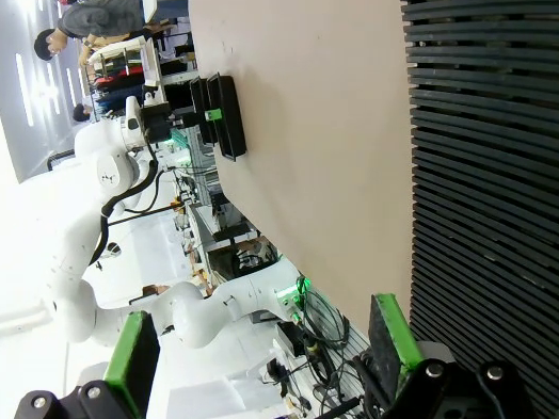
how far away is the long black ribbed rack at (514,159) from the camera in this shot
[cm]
around 20.5 cm
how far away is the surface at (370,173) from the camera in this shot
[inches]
around 15.7 in
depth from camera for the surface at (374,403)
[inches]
around 31.6 in
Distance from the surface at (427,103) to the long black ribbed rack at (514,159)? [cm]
around 8.3 cm
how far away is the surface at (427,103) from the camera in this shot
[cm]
around 26.4 cm
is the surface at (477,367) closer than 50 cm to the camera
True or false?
true
